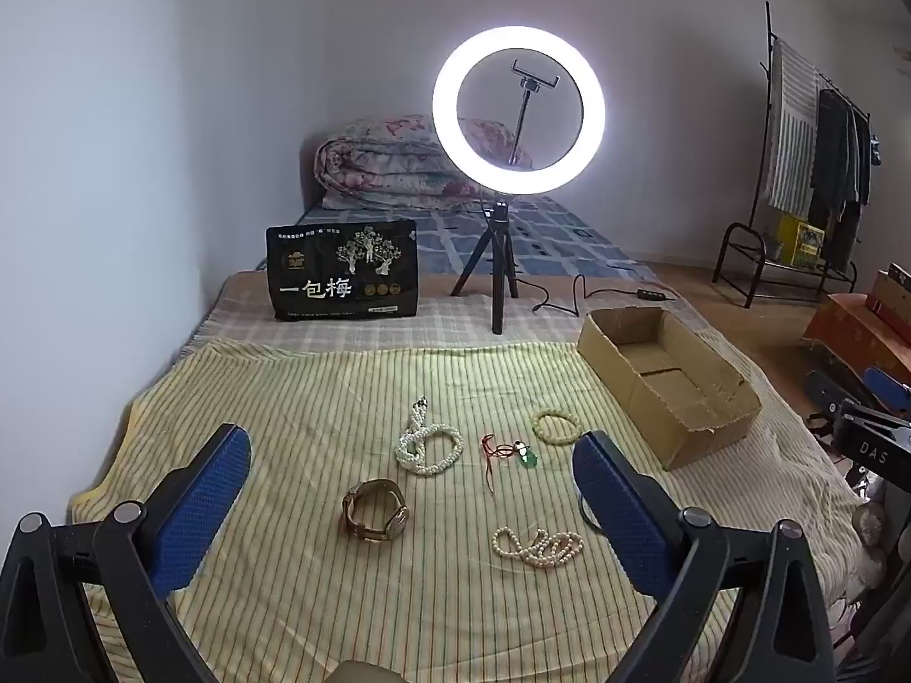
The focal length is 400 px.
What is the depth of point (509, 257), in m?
0.658
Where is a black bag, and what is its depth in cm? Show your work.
Pixel: (326, 271)
Edge pixels: (268, 275), (417, 267)
Size in pixels = sqrt((417 - 268)^2 + (275 - 267)^2) = 149 px
Physical size: about 23.5 cm
Distance from the camera = focal length * physical size / size in pixels = 400 * 23.5 / 149 = 63.1 cm
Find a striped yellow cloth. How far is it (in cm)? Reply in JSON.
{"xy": [510, 647], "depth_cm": 20.9}
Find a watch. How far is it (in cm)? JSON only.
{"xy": [379, 485], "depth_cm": 33.9}
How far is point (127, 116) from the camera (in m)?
0.344
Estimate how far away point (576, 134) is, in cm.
51.1
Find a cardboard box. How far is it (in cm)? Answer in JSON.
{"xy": [685, 398], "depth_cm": 44.3}
